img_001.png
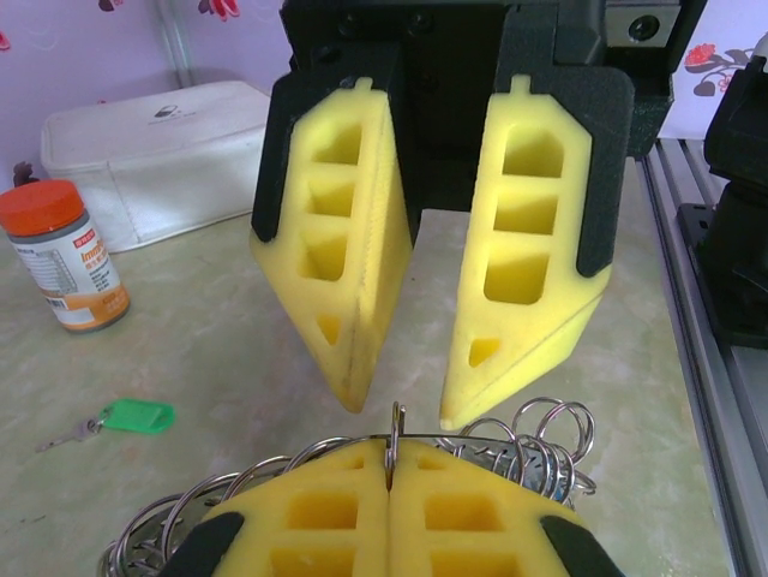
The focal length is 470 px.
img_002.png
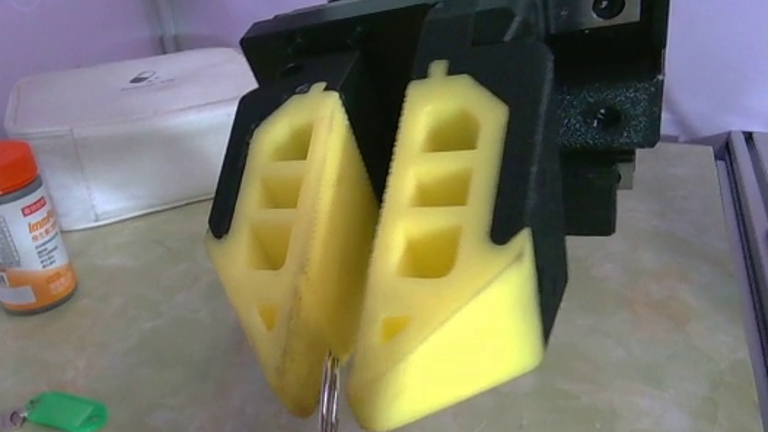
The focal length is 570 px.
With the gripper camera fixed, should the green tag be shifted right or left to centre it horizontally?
right
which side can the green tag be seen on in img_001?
left
